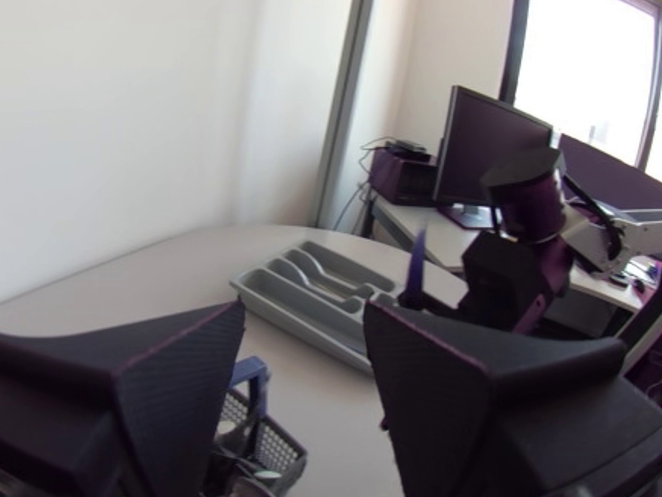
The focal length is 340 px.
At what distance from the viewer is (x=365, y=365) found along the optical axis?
54.9 cm

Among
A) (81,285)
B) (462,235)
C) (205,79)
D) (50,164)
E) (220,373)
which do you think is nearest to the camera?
(220,373)

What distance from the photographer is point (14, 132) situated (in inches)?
15.15

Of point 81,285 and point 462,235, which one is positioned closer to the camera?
point 81,285

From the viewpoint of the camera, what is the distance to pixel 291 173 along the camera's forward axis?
4.196 ft

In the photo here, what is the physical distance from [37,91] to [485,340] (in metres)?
0.704

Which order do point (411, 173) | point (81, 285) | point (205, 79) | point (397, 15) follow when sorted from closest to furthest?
point (81, 285), point (205, 79), point (411, 173), point (397, 15)

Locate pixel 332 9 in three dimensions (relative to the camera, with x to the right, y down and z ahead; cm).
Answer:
(2.3, -89.5, 107.2)

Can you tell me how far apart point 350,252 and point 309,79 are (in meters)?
0.657

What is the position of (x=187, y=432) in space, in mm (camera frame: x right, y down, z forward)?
(-31, 42, 65)

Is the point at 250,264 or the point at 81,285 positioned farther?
the point at 250,264

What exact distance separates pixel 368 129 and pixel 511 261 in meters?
1.733

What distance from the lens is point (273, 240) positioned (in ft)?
3.149

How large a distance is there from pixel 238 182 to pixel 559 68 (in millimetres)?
2165

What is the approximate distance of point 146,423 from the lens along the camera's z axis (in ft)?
0.157

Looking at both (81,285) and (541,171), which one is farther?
(81,285)

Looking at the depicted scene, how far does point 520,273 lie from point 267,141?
3.314 ft

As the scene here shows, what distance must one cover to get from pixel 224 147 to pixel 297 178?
45.2 cm

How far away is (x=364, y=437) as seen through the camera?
1.492ft

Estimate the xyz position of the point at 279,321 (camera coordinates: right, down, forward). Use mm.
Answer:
(-94, 138, 624)

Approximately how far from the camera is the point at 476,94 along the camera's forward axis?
1136 mm

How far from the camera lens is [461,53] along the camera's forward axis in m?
1.827

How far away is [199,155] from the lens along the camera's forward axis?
83.9cm
